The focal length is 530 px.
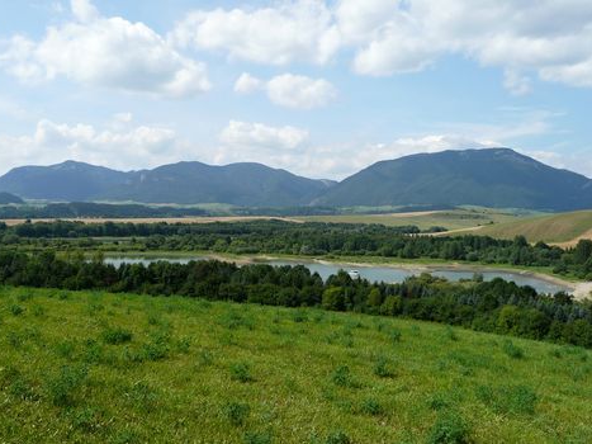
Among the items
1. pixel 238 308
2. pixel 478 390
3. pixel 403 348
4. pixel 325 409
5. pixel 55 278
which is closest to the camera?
pixel 325 409

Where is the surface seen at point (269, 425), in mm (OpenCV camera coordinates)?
(-472, 3657, 9576)

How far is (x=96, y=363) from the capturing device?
40.1 feet

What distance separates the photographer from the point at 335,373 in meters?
13.0

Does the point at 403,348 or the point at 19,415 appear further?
the point at 403,348

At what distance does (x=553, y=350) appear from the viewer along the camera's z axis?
21.2 metres

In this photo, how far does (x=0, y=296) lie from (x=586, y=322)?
154 feet

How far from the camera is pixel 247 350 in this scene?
15058mm

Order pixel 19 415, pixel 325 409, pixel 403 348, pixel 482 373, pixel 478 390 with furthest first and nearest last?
1. pixel 403 348
2. pixel 482 373
3. pixel 478 390
4. pixel 325 409
5. pixel 19 415

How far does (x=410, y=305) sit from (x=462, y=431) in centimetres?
5017

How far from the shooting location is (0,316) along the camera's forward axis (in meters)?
15.4

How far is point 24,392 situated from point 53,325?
20.2 feet

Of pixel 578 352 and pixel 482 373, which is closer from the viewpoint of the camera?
pixel 482 373

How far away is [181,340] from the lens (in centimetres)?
1496

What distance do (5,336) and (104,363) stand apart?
2.76 metres

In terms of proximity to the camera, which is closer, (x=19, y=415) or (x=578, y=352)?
(x=19, y=415)

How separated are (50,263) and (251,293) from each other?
3243cm

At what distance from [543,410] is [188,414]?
815cm

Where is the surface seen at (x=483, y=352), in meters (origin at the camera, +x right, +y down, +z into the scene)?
(6.91, 4.79, 19.27)

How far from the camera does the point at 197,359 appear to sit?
13.4 m

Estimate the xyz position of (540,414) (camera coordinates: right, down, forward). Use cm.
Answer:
(554, 435, 1179)

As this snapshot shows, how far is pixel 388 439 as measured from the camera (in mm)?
9511

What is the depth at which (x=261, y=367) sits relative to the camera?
13237mm
